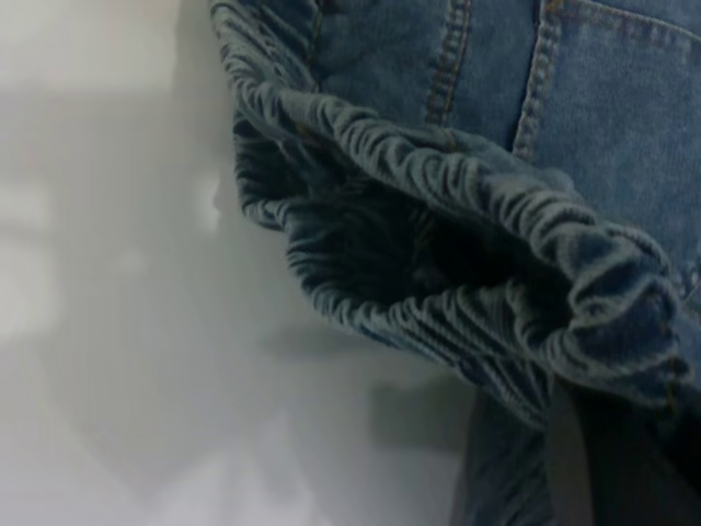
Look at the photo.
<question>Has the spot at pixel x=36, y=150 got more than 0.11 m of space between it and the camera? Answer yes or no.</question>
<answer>yes</answer>
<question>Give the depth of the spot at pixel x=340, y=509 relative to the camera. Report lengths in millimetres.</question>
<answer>229 mm</answer>
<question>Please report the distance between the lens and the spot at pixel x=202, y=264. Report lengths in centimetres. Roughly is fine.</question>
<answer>22 cm</answer>
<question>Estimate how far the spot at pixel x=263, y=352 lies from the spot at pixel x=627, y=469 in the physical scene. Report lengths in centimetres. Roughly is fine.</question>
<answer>15 cm</answer>
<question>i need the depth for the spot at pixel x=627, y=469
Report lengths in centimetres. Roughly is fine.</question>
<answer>9 cm</answer>
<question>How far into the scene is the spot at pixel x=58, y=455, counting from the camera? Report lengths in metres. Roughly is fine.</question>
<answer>0.20 m</answer>
